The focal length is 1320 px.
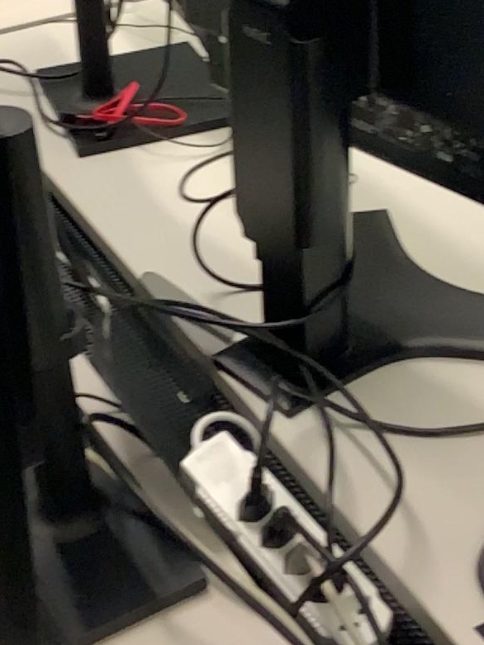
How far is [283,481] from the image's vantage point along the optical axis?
1096mm

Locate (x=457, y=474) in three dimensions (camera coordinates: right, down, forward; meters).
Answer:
(0.17, 0.12, 1.09)

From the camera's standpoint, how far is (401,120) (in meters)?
1.10

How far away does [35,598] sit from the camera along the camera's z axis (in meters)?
0.84

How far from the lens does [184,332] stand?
4.23 feet

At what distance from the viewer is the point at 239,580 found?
40.0 inches

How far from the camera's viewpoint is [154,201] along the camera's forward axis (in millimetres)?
1474

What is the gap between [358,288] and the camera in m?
1.25

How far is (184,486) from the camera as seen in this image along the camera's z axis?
109cm

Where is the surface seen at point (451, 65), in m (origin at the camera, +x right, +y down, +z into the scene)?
(0.17, -0.20, 1.02)

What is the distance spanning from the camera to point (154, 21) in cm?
191
